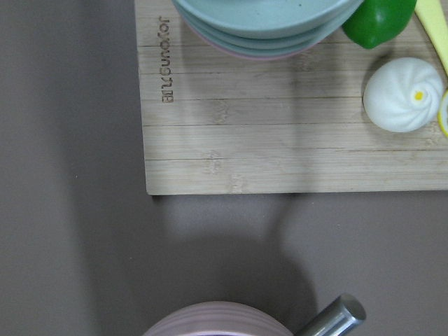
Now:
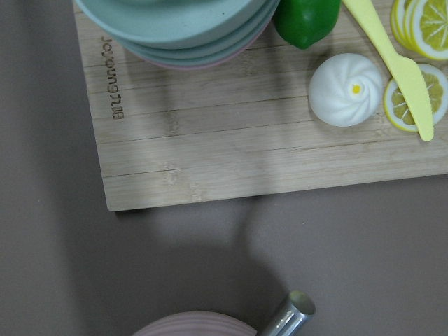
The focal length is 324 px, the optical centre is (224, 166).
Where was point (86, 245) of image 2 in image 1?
[120, 225]
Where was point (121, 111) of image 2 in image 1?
[171, 95]
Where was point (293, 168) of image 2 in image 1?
[338, 169]
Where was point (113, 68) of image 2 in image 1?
[168, 50]
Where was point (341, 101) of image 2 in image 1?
[400, 107]
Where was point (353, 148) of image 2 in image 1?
[400, 155]
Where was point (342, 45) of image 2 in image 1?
[404, 48]
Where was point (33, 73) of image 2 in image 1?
[83, 47]
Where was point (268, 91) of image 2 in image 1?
[322, 88]
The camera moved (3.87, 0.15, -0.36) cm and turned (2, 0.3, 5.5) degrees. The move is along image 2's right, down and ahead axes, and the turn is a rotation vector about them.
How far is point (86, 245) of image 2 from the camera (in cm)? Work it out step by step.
Match in image 1: (120, 225)
Lens distortion: small
Corrected for the turn = (120, 225) rotated by (-2, -0.3, -5.5) degrees = (124, 247)
Shift in x = 124 − 86 = 38 px
Pixels from centre = 124 − 224 = -100 px
Depth = (focal length × move right − pixels from centre × move ahead) / shift = (324 × 3.87 − (-100) × (-0.36)) / 38 = (1253.88 − 36) / 38 = 1217.88 / 38 = 32.0 cm
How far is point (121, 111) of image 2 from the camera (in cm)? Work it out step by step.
Match in image 1: (171, 95)
Lens distortion: small
Corrected for the turn = (171, 95) rotated by (-2, -0.3, -5.5) degrees = (164, 112)
Shift in x = 164 − 121 = 43 px
Pixels from centre = 164 − 224 = -60 px
Depth = (focal length × move right − pixels from centre × move ahead) / shift = (324 × 3.87 − (-60) × (-0.36)) / 43 = (1253.88 − 21.6) / 43 = 1232.28 / 43 = 28.7 cm
